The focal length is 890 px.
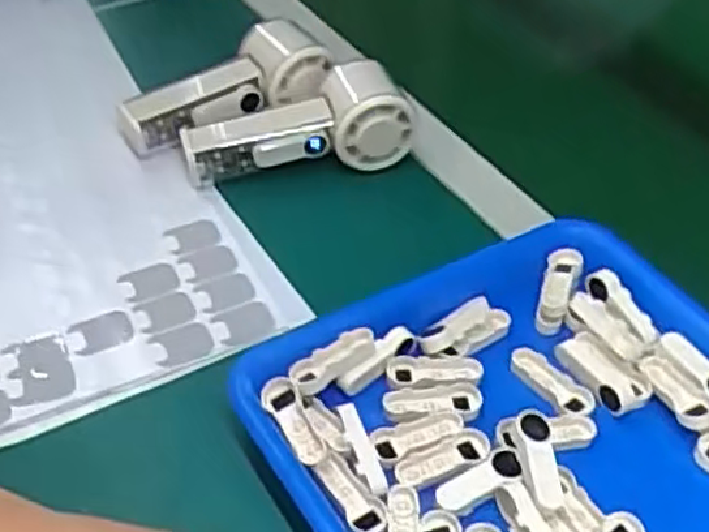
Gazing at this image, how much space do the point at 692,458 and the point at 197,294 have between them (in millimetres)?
283

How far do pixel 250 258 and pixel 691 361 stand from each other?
257 millimetres

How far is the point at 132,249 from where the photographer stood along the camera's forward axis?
1.815 feet

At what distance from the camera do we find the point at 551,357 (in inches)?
19.54

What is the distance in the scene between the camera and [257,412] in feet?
1.456

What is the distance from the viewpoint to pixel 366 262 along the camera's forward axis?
618 millimetres

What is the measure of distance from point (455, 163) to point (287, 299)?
0.189 metres

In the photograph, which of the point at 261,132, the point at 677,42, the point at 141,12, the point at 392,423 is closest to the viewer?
the point at 392,423

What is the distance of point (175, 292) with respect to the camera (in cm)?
52.2

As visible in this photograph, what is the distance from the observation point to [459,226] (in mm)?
596

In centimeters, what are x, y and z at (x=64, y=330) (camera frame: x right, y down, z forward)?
(-16.2, 3.6, 49.3)

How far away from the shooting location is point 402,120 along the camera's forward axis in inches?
23.18

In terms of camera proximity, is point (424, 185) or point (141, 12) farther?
point (141, 12)

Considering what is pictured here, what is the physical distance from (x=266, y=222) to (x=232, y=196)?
30mm

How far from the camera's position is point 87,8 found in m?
0.790

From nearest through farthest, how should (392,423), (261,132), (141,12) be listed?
1. (392,423)
2. (261,132)
3. (141,12)

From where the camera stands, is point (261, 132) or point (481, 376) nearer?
point (481, 376)

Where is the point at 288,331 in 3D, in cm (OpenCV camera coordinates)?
(-3.7, 3.6, 49.3)

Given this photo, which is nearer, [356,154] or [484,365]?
[484,365]

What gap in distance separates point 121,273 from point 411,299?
17.4cm

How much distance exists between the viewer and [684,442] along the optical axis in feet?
1.507

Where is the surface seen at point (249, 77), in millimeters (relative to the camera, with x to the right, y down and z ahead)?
(-72, -130, 612)

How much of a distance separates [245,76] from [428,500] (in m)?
0.320
